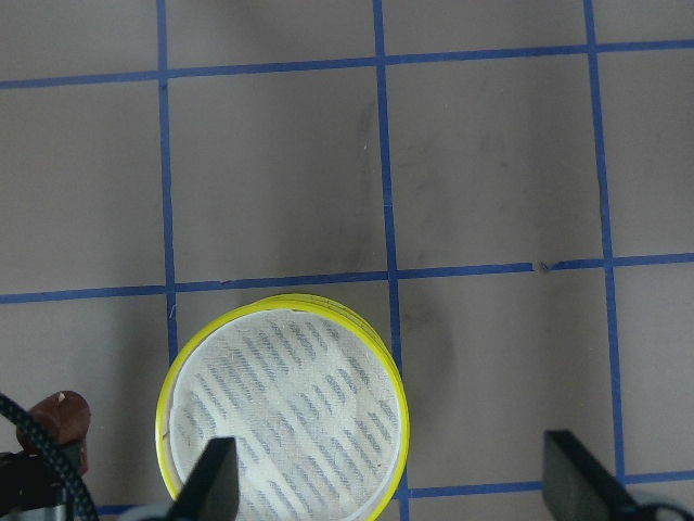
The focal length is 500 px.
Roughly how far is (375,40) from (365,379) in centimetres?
36.7

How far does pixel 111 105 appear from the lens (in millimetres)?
556

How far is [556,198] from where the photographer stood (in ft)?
1.820

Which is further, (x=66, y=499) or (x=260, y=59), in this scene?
(x=260, y=59)

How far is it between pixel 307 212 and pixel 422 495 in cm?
33.4

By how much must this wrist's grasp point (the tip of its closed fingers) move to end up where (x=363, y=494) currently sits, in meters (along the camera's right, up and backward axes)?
(-0.001, -0.159, -0.302)

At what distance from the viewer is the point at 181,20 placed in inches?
22.02

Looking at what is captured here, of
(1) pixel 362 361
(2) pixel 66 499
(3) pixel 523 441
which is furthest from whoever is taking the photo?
(3) pixel 523 441

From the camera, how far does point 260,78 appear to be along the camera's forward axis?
55.7 centimetres

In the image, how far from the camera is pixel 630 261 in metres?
0.553

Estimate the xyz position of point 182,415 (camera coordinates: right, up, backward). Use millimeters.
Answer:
(-157, -145, -460)

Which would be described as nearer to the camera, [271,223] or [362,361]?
[362,361]

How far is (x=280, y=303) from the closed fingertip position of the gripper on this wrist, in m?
0.281

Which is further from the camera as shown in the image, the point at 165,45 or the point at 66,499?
the point at 165,45

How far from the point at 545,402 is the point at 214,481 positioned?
50.4 centimetres

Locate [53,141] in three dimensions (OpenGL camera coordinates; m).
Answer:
(-0.333, 0.128, -0.555)

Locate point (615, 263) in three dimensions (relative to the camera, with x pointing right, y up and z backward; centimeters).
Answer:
(28.9, -0.7, -55.3)

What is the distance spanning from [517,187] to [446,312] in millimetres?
159

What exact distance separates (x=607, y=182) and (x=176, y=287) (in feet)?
1.611

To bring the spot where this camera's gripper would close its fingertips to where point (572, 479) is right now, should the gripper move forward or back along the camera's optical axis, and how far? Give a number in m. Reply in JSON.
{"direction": "back", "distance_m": 0.032}

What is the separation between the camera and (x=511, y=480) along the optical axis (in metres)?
0.547

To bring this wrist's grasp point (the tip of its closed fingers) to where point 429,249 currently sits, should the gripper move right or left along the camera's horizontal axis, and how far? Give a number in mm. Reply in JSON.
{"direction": "right", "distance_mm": 74}

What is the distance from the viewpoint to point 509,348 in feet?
1.806

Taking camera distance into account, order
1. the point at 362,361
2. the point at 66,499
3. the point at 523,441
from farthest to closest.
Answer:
the point at 523,441 → the point at 362,361 → the point at 66,499

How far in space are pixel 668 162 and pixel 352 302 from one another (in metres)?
0.384

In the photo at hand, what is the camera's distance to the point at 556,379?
54.9cm

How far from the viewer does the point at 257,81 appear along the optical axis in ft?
1.829
